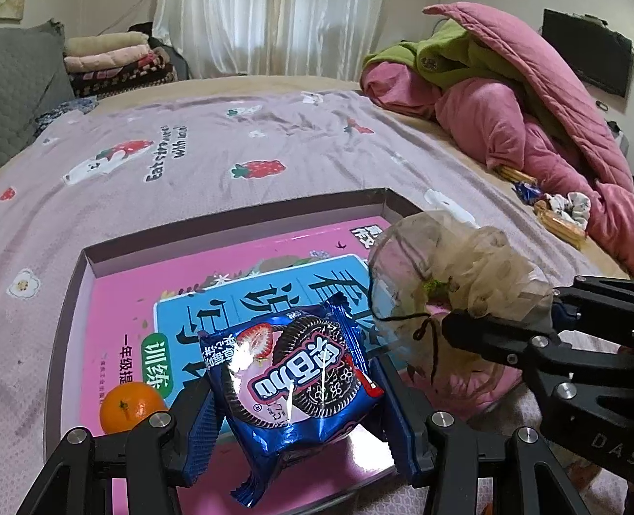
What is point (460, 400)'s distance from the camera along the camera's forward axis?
0.13 metres

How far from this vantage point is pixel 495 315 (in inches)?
4.23

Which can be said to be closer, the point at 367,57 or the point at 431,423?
the point at 431,423

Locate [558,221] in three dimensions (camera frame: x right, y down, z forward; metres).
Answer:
(0.371, -0.064, 0.351)

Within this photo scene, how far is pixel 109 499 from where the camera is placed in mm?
48

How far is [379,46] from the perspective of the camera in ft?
8.06

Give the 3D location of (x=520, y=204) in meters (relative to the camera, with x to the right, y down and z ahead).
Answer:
(0.326, -0.091, 0.399)

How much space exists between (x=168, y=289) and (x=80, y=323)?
0.250 feet

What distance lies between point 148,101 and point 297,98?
0.56 metres

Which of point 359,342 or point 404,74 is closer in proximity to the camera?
point 359,342

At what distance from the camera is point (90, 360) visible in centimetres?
15.0

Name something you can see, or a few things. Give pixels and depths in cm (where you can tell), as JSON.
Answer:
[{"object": "crumpled beige mesh pouch", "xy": [445, 280]}, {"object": "shallow box tray", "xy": [232, 226], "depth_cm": 25.5}, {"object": "orange", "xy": [132, 407], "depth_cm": 10.7}, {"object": "blue cookie packet", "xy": [294, 377], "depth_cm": 9.1}]

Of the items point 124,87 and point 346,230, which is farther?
point 124,87

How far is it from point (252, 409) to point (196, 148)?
0.45m

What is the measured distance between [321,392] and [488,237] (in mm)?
98

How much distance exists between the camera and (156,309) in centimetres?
19.4

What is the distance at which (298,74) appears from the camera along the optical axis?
2.40 m

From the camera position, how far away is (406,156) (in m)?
0.48
